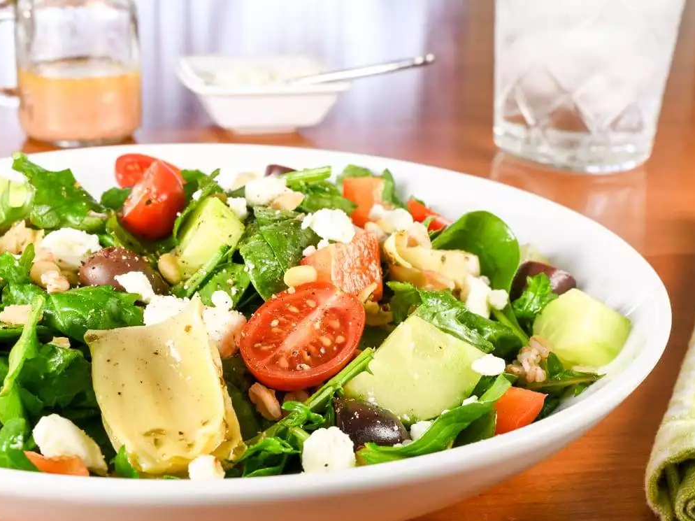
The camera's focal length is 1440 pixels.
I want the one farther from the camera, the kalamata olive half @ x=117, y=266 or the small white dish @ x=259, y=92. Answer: small white dish
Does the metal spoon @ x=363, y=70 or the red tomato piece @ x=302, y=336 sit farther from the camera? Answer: metal spoon
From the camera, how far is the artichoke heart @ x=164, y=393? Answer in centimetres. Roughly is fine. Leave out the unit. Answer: 35
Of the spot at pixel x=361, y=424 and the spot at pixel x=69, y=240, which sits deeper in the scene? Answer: spot at pixel x=69, y=240
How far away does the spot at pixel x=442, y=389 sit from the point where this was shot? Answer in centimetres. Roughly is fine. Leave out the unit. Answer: 37
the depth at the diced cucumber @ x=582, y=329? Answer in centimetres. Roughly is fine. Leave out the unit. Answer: 40
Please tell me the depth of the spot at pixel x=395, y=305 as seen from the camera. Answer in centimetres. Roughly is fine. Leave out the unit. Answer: 41
